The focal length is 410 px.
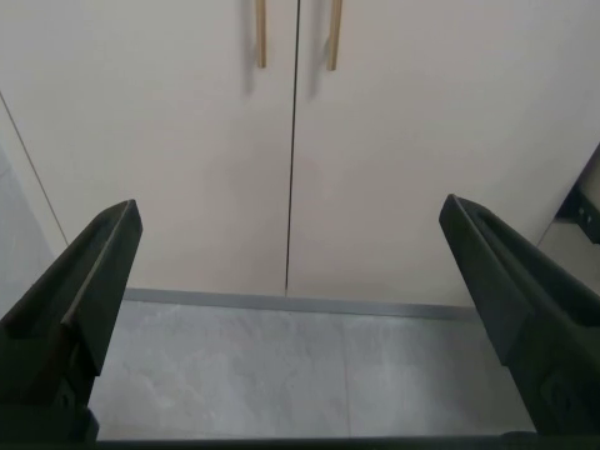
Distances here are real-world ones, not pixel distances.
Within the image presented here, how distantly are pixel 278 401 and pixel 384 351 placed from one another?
0.825ft

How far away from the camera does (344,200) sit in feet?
2.167

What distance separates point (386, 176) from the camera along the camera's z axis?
630 millimetres

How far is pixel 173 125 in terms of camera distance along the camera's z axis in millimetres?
564

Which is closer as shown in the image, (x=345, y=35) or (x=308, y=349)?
(x=345, y=35)

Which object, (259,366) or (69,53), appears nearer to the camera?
(69,53)

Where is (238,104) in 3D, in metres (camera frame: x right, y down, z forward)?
(-0.084, -0.162, 0.545)

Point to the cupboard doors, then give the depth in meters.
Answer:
(428, 149), 0.595 meters

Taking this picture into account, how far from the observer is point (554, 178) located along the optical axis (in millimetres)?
629

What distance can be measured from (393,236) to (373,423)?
1.170 feet

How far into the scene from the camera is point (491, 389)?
0.836 metres

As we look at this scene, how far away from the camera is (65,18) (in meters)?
0.464

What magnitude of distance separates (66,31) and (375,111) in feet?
1.321

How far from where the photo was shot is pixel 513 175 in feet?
2.060

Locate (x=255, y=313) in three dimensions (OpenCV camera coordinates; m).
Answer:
(-0.104, 0.204, 0.937)

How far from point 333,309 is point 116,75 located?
659mm

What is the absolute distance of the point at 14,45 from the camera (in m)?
0.482

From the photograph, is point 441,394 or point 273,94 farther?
point 441,394
